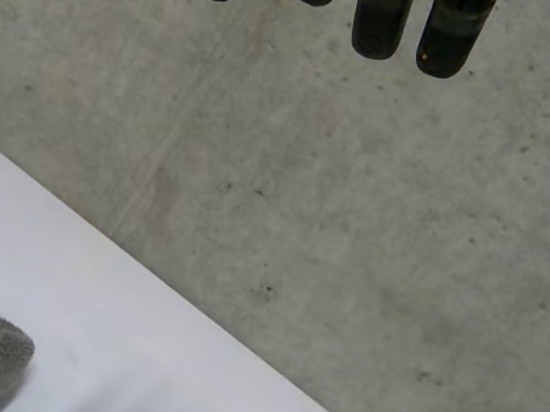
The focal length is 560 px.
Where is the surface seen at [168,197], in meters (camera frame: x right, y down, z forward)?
(-0.136, -0.011, 0.708)

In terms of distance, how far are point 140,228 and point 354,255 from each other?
0.894 ft

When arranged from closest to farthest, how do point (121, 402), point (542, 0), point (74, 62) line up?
point (121, 402)
point (542, 0)
point (74, 62)

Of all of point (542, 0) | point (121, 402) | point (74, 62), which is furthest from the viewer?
point (74, 62)

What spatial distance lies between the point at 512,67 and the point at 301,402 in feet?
1.423

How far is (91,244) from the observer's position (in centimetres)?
68.5

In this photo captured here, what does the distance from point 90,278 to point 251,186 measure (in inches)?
8.68

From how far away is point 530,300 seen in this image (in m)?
0.640

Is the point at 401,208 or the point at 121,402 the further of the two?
the point at 401,208

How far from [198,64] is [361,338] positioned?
382 mm

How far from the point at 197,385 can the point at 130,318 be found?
10.6 cm

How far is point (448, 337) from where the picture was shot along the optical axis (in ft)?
2.167

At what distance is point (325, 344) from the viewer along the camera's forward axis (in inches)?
27.08

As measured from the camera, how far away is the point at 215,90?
2.242ft

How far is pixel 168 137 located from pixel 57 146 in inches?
6.41

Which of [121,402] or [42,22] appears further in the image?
[42,22]

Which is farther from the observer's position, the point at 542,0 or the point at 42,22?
the point at 42,22

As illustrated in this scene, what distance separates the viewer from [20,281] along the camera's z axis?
0.540 meters

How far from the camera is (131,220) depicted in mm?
722

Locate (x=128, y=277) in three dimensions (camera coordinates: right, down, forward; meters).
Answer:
(-0.180, 0.088, 0.676)

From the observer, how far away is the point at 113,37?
70.2 centimetres

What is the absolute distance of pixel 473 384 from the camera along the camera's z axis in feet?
2.167

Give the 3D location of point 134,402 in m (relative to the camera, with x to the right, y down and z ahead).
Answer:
(-0.124, 0.175, 0.482)
